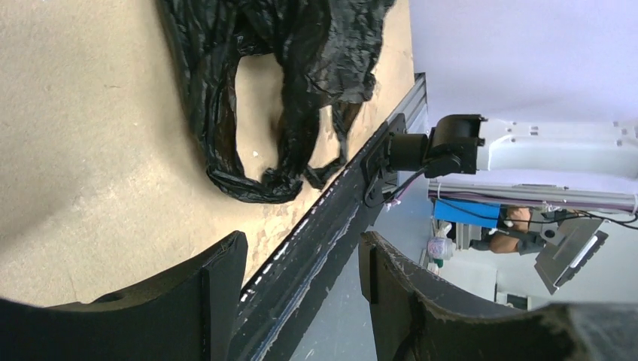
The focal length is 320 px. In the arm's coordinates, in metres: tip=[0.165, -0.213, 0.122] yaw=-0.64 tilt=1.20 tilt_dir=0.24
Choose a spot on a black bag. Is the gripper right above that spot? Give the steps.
Black bag: pixel (320, 34)
Spot straight below the gripper: (157, 219)
Offset right in the image ≈ 0.045 m
Offset up in the image ≈ 0.114 m
Image right, in the arm's axes = (cos(yaw), sin(yaw)) = (cos(-0.64), sin(-0.64)) = (0.802, -0.597)
Image up, in the arm's axes = (-sin(yaw), cos(yaw)) = (0.597, 0.802)
Move = offset right × image right + offset up × image up = 0.045 × (0.802, -0.597) + 0.114 × (0.597, 0.802) = (0.104, 0.065) m
Target = tip + move = (0.165, -0.213) + (0.104, 0.065) = (0.269, -0.148) m
Distance to move = √(0.104² + 0.065²) = 0.123 m
Lined up (within 0.02 m)? 0.123 ≥ 0.02, so no
